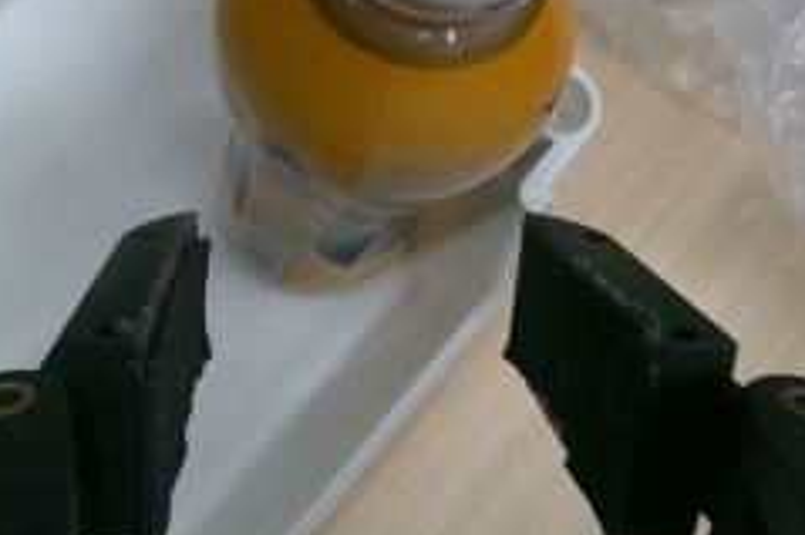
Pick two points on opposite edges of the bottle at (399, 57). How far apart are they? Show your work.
Real size ≈ 5.3 cm
Endpoints: (220, 57), (570, 57)
Apparent size = 570 − 220 = 350 px
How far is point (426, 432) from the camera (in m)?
0.228
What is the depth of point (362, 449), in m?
0.195
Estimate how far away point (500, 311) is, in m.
0.238
